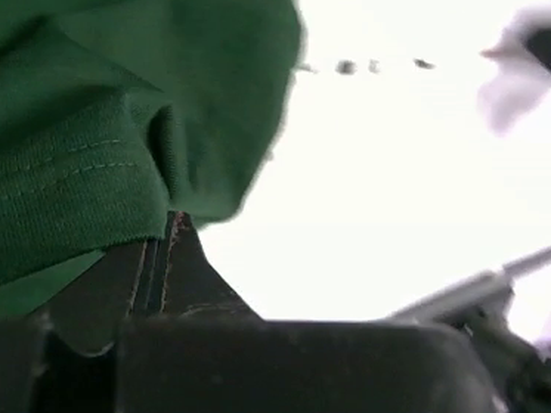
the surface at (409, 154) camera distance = 0.378 meters
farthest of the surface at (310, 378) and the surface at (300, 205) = the surface at (300, 205)
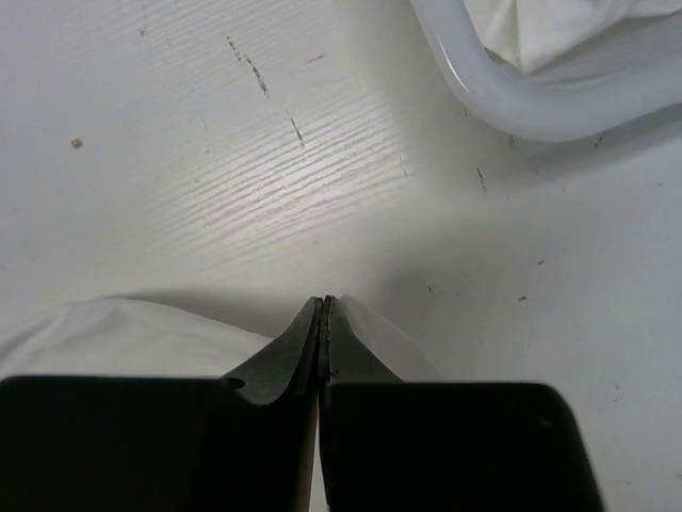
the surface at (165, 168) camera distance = 0.233 meters
